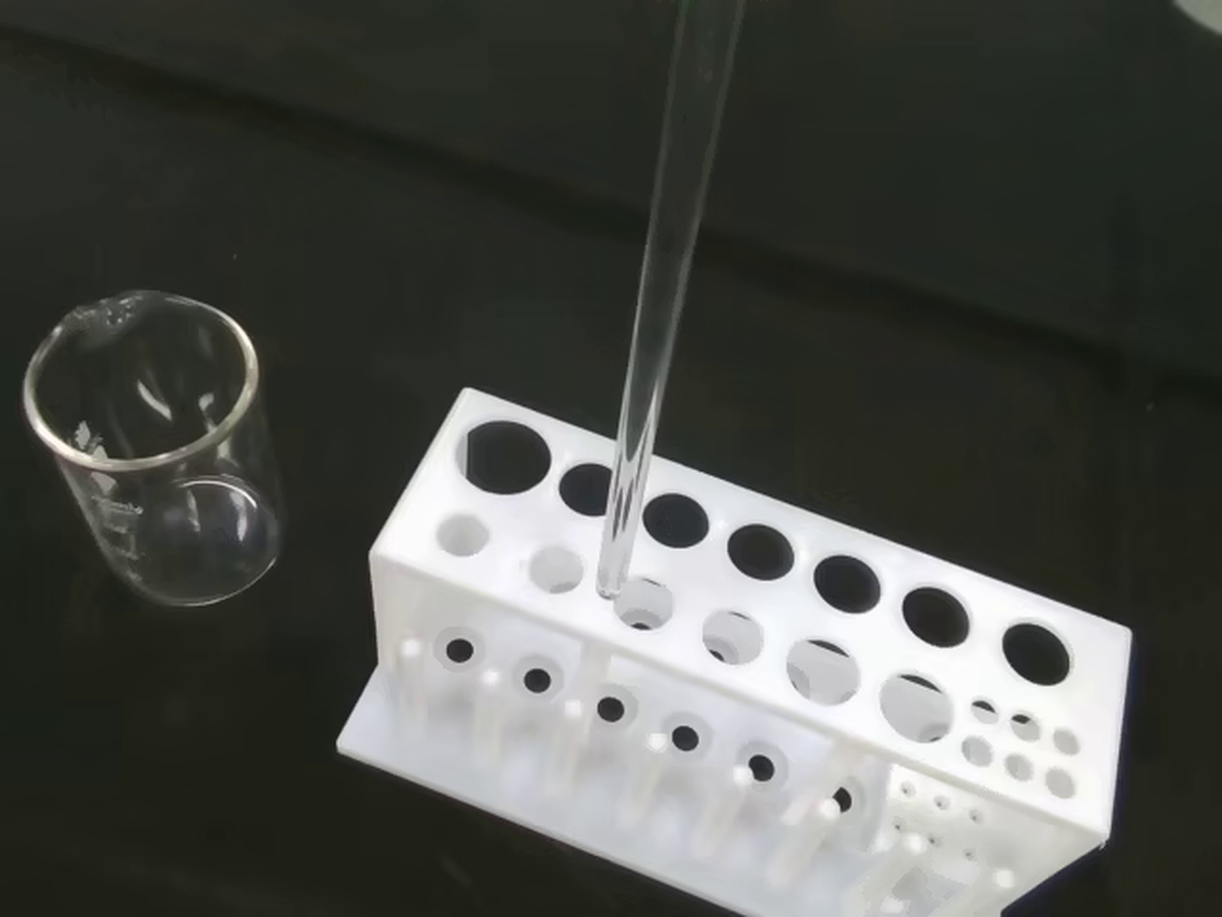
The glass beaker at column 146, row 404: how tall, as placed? Its top is 9.5 centimeters up.
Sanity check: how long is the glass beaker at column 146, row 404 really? I'd put the glass beaker at column 146, row 404 at 11.4 centimeters.
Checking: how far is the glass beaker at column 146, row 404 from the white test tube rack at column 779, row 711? They're about 23.8 centimeters apart.
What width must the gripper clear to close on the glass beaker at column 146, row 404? Close to 6.4 centimeters.
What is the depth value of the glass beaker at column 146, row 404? Somewhere near 40.3 centimeters.
